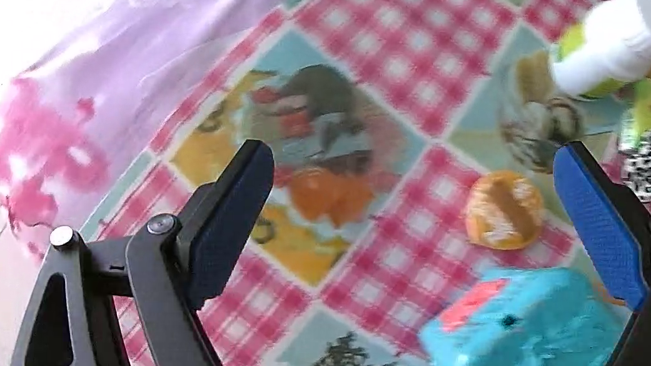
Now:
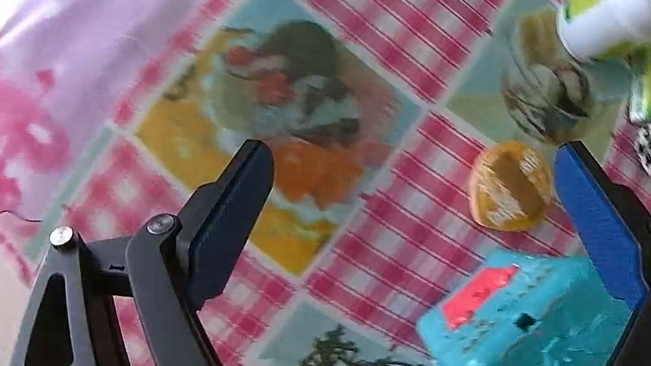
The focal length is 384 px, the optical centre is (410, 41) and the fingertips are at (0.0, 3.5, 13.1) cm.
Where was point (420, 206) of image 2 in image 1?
[424, 227]
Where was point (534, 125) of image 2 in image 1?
[529, 156]
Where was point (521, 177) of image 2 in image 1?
[514, 202]
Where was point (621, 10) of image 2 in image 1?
[603, 51]
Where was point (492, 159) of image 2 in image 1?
[488, 186]
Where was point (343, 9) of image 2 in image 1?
[357, 55]
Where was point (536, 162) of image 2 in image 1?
[529, 188]
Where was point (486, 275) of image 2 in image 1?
[481, 287]
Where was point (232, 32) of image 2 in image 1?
[259, 74]
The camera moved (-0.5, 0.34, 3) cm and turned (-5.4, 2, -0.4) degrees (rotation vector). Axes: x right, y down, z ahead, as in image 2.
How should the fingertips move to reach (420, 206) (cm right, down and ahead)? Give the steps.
Match in image 1: (424, 227)
Lens distortion: too large to triangulate
Depth by eye ≈ 18.9 cm
Right of the camera ≈ 0.5 cm
Down from the camera ≈ 8.7 cm
From the fingertips = (right, down, depth) − fingertips = (0.5, 8.7, 18.9) − (0.0, 3.5, 13.1) = (0.5, 5.2, 5.8) cm
Would the fingertips close on that exact spot? no
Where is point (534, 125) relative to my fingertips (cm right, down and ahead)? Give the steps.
Match in image 1: (529, 156)
Lens distortion: too large to triangulate
Depth by eye ≈ 22.4 cm
Right of the camera ≈ 7.6 cm
Down from the camera ≈ 5.2 cm
From the fingertips = (right, down, depth) − fingertips = (7.6, 5.2, 22.4) − (0.0, 3.5, 13.1) = (7.6, 1.7, 9.3) cm
Would the fingertips close on that exact spot? no
